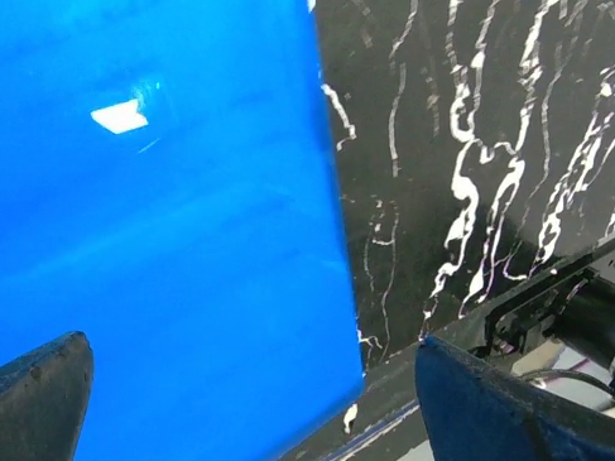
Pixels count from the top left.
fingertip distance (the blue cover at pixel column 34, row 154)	9.0 centimetres
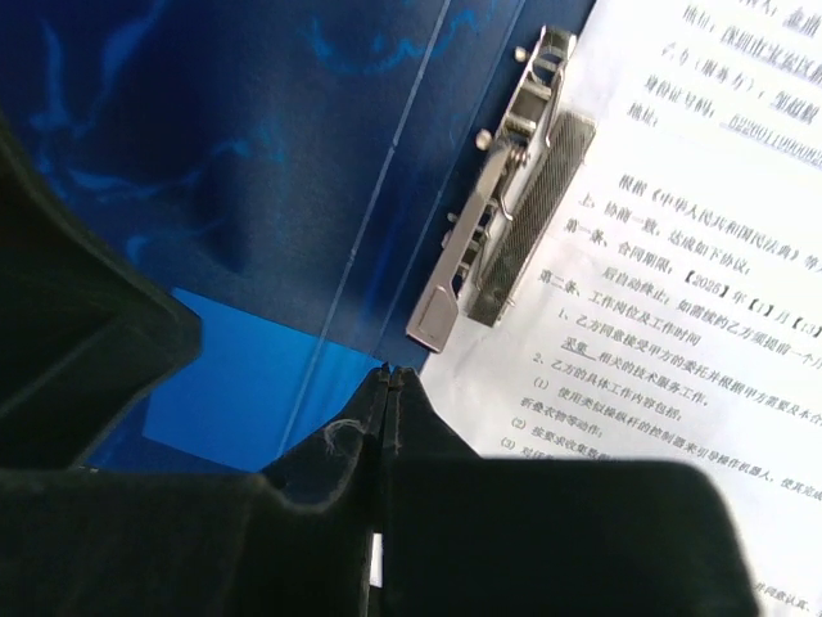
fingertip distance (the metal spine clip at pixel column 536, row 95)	8.8 centimetres
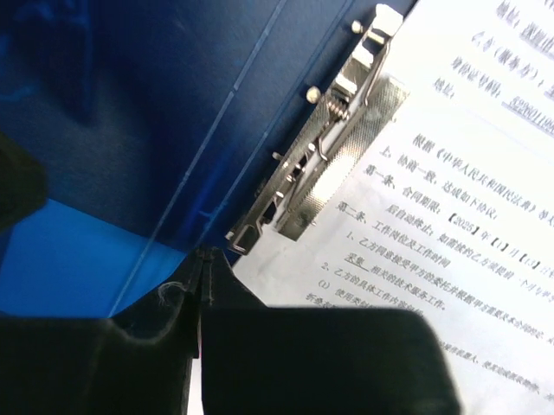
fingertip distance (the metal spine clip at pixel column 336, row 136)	6.7 centimetres
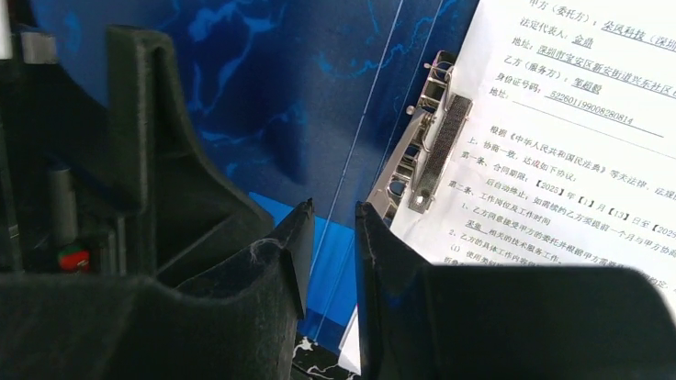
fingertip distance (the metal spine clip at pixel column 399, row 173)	7.7 centimetres
